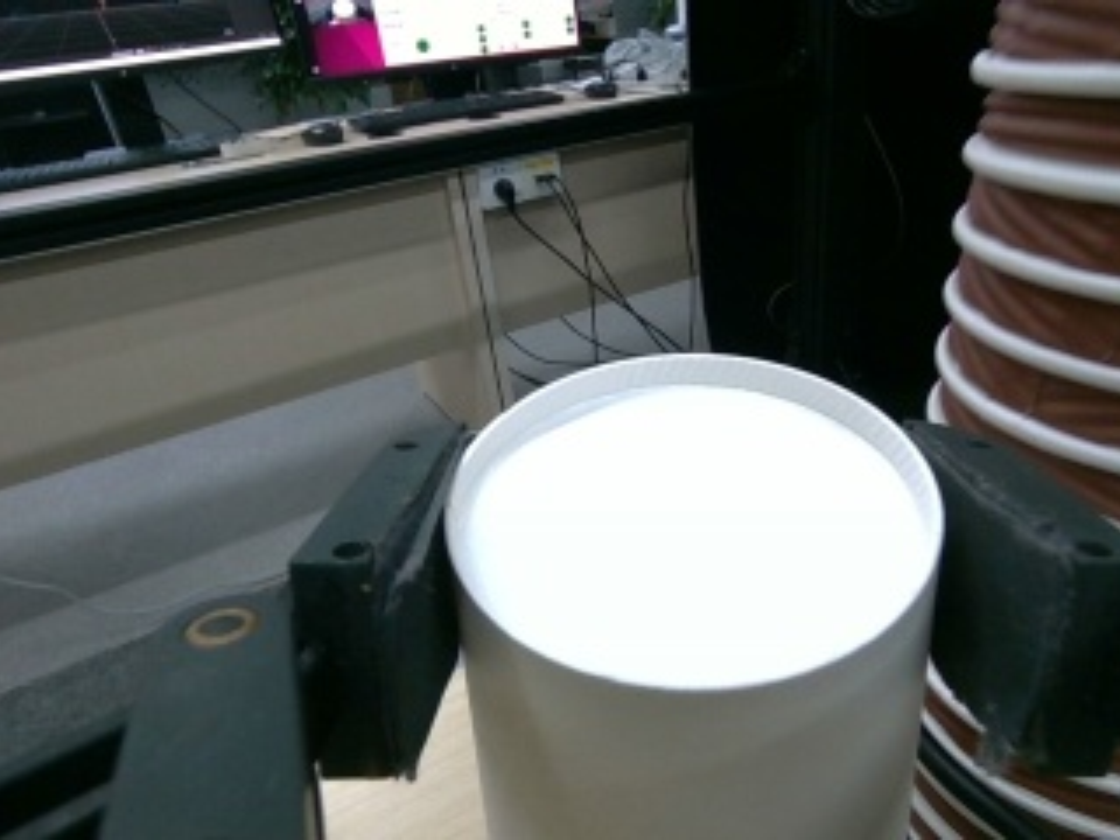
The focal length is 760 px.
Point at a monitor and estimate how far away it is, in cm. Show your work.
Position in the image: (369, 40)
Edges: (302, 40), (579, 40)
Size in the image = 579 - 302 = 277 px
Physical size ≈ 57.8 cm
Distance from the camera = focal length · physical size / size in the image = 760 · 57.8 / 277 = 158.6 cm
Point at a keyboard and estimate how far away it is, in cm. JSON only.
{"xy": [481, 103], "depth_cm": 150.0}
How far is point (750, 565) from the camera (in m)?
0.080
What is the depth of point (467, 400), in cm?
174.0
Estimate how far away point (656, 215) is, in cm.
162.4
